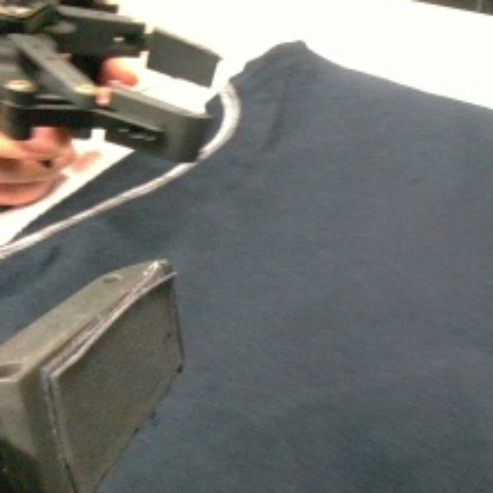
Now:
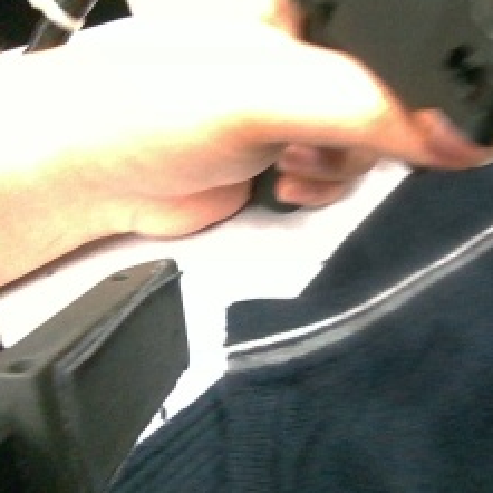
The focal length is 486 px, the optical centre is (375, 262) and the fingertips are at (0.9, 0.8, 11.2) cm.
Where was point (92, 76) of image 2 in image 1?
out of view
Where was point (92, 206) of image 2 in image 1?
out of view
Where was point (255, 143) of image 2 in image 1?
out of view
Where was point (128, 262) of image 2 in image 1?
out of view
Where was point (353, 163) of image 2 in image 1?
[29, 168]
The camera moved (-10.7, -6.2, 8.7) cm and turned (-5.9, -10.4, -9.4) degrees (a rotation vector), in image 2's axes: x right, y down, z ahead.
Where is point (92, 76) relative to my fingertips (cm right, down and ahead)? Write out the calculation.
Match in image 1: out of view, so can't triangulate
Estimated depth ≈ 13.2 cm
Right of the camera = (x - centre x) * depth / focal length = (92 - 375) * 13.2 / 486 = -7.7 cm
Down from the camera = (y - centre y) * depth / focal length = (76 - 262) * 13.2 / 486 = -5.1 cm
From the fingertips = (right, down, depth) - fingertips = (-7.7, -5.1, 13.2) - (0.9, 0.8, 11.2) = (-8.6, -5.9, 2.0) cm
Between the fingers? no
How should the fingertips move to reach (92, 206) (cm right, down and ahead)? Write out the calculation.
Match in image 1: out of view, so can't triangulate
Estimated depth ≈ 15.6 cm
Right of the camera = (x - centre x) * depth / focal length = (92 - 375) * 15.6 / 486 = -9.1 cm
Down from the camera = (y - centre y) * depth / focal length = (206 - 262) * 15.6 / 486 = -1.8 cm
From the fingertips = (right, down, depth) - fingertips = (-9.1, -1.8, 15.6) - (0.9, 0.8, 11.2) = (-10.0, -2.6, 4.4) cm
Between the fingers? no
